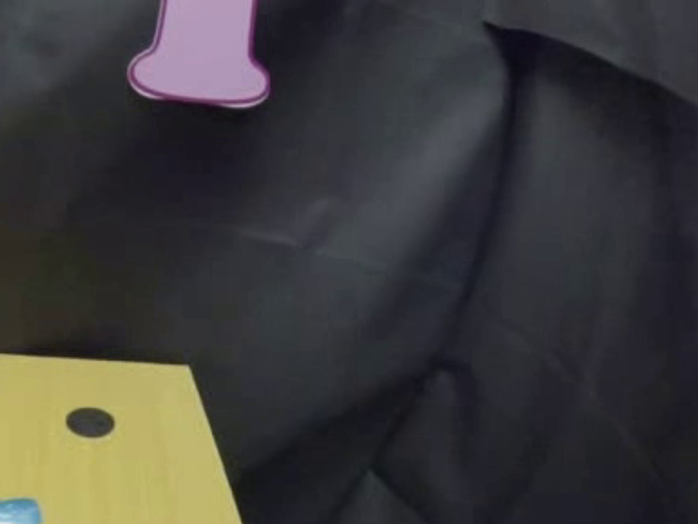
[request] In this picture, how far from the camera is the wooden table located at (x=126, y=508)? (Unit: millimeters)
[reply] about 498 millimeters
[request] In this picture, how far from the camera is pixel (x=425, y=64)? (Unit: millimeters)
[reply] about 804 millimeters
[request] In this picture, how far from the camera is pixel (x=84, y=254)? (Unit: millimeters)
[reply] about 708 millimeters
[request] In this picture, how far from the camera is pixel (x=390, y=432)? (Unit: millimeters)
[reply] about 1004 millimeters
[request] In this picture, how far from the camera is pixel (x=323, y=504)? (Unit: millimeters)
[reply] about 1023 millimeters
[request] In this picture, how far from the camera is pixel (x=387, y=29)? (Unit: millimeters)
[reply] about 768 millimeters
